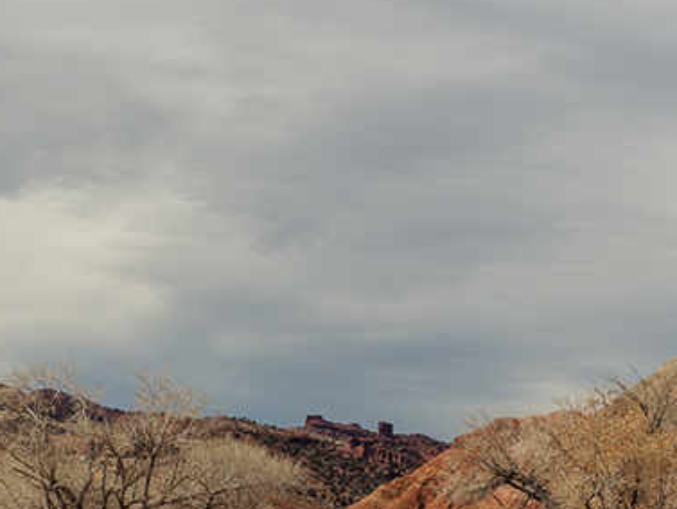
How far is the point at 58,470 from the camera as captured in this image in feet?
114

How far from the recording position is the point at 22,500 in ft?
129

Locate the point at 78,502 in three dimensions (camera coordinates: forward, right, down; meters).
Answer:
(34.44, -11.21, 10.81)

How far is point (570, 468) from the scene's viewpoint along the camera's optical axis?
30.8 metres

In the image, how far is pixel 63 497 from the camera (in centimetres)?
3439

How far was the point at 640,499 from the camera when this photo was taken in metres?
34.2

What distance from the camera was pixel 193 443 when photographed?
39115 millimetres

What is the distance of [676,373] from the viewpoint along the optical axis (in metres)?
71.2

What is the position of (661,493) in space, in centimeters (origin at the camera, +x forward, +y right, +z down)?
(3362, 1395, 1037)

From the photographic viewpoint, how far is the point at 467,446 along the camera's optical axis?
35.7m

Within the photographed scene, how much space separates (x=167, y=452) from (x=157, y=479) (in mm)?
3886

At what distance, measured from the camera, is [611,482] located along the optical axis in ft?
97.5

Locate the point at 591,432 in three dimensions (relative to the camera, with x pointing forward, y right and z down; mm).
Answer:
(31171, 10013, 7105)
